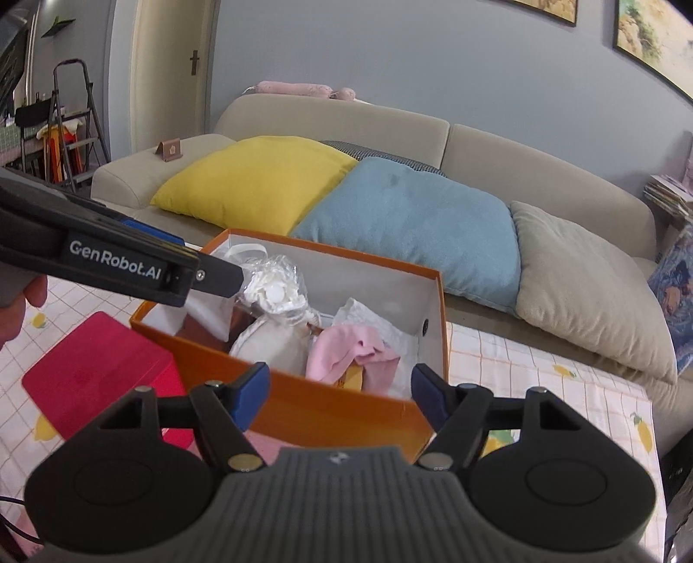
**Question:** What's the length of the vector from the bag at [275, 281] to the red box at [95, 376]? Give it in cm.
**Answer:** 19.1 cm

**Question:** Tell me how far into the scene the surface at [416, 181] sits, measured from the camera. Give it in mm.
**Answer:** 663 mm

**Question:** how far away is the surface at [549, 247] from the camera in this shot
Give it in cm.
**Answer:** 51.9 cm

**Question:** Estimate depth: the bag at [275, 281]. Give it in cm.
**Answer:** 31.4 cm

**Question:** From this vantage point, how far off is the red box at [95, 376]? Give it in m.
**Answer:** 0.193 m

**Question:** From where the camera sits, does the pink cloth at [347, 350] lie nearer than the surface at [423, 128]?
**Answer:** yes

